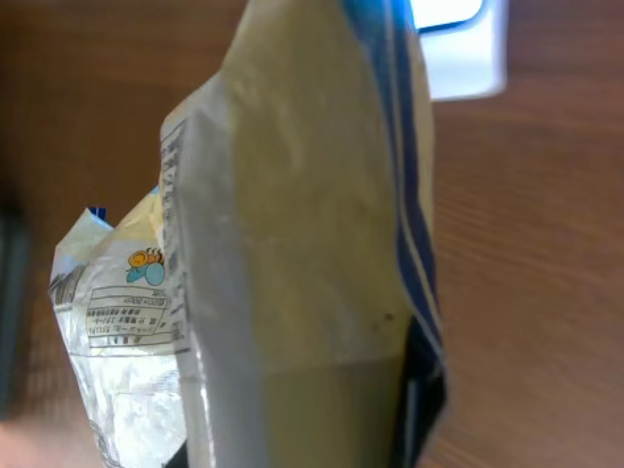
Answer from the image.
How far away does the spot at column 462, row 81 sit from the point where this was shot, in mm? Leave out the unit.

312

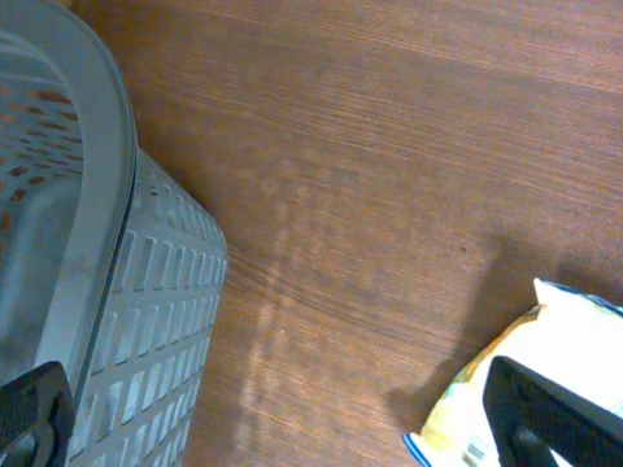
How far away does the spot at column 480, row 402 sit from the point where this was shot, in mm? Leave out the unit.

351

